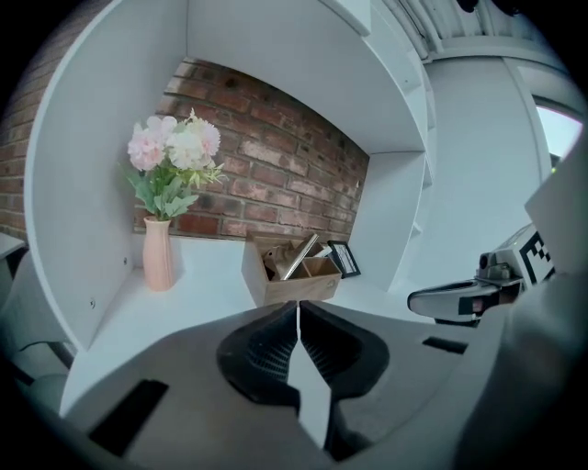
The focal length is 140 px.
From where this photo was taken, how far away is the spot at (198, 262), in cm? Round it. 29 centimeters.
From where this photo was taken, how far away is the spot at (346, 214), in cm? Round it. 65 centimeters.
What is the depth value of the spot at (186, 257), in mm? 270 millimeters.
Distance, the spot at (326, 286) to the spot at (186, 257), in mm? 332 millimeters.
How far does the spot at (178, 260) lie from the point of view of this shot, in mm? 259 millimeters.
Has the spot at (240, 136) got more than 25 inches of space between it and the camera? No.
